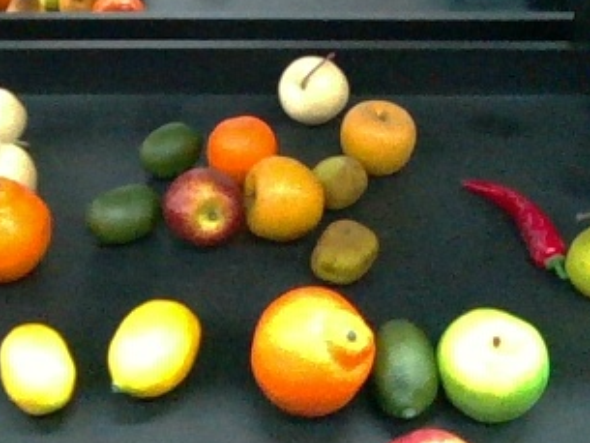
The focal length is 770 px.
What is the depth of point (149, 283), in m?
0.724
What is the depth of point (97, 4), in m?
1.209
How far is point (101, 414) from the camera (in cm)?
59.8
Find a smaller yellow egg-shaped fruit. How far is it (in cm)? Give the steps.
Pixel: (37, 368)
Opposite edges: (38, 324), (38, 416)
Size in the image = 416 − 324 = 92 px
Actual size ≈ 7.1 cm
Distance from the camera = focal length × actual size / size in the image = 770 × 7.1 / 92 = 59.4 cm
